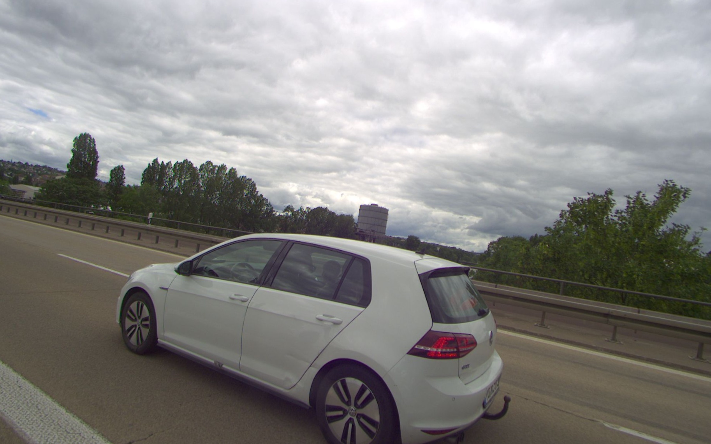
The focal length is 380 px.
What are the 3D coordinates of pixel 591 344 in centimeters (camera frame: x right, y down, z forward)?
(451, 225, 727)

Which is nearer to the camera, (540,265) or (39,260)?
(39,260)

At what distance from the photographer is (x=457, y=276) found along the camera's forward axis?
2.58 m

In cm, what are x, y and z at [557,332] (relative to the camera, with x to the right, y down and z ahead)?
(422, 223, 795)

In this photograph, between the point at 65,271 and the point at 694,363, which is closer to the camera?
the point at 694,363

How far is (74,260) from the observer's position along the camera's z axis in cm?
936

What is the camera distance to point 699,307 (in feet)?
30.3

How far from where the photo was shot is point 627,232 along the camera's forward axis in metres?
9.65

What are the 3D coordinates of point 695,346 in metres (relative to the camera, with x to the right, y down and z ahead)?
(7.05, 2.50, 7.88)

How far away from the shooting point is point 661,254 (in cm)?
953

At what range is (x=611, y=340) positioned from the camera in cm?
773

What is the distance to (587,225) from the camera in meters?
11.3

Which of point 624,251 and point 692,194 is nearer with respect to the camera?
point 692,194

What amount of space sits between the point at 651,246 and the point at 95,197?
9075cm

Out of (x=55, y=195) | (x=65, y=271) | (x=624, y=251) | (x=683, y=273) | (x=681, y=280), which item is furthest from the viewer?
(x=55, y=195)

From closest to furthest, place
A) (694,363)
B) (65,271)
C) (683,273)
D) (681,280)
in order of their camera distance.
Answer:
1. (694,363)
2. (65,271)
3. (683,273)
4. (681,280)

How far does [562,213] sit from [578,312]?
11419mm

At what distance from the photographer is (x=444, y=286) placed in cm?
251

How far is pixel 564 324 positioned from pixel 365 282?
792cm

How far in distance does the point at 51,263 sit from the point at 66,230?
12.0 meters

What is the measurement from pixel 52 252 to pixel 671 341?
1496cm

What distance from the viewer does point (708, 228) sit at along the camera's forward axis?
12122 millimetres

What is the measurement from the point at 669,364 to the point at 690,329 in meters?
0.87
